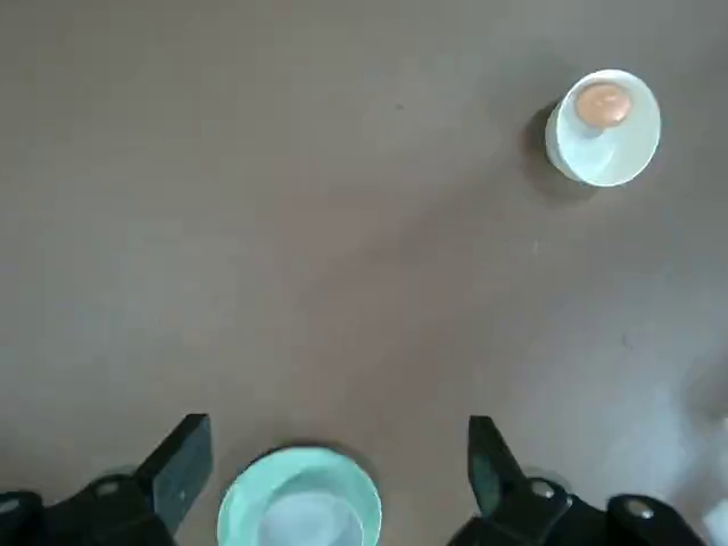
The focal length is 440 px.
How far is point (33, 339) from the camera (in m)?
0.454
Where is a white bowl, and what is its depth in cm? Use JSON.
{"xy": [600, 158], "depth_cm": 50.2}
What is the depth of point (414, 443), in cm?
52.8
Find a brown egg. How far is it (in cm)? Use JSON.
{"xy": [603, 102], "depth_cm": 46.7}
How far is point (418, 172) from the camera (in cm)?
48.7
